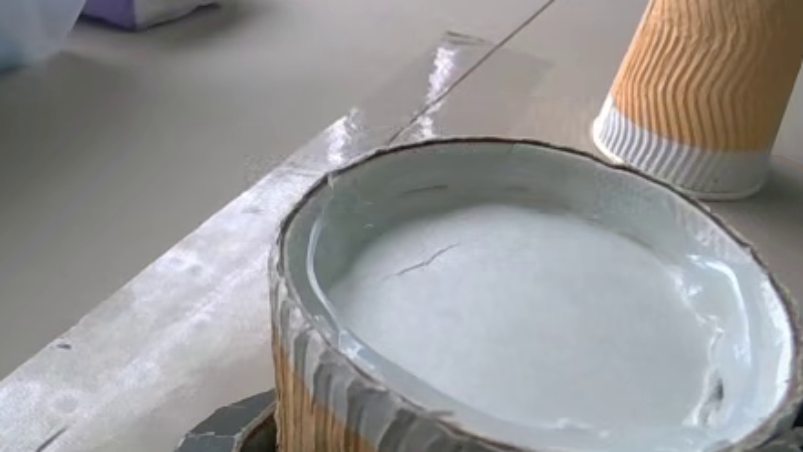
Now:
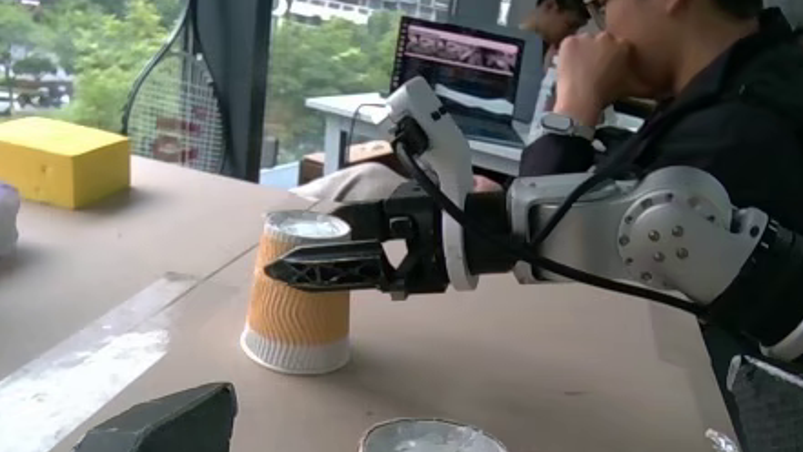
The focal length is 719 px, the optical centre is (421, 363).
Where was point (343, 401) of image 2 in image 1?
[780, 240]
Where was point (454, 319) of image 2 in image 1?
out of view
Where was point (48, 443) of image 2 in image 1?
hidden
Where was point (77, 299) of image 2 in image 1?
[336, 65]
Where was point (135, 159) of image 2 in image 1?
out of view
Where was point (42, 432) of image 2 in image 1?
hidden
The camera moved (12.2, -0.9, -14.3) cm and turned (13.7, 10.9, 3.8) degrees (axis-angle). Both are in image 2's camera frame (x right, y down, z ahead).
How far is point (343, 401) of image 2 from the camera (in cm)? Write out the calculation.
Same point in image 1: (780, 240)
Lens distortion: small
Corrected for the turn = (780, 240) rotated by (-13.7, -10.9, -3.8) degrees = (616, 399)
Parallax in x = 616 - 343 = 273 px
Pixels from centre = 616 - 421 = 195 px
Depth = (focal length × move right - pixels from centre × move ahead) / parallax = (719 × 12.2 - 195 × (-14.3)) / 273 = (8771.8 - (-2788.5)) / 273 = 11560.3 / 273 = 42.3 cm
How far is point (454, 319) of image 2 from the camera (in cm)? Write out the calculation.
Same point in image 1: out of view, so can't triangulate
Estimated depth ≈ 55.6 cm
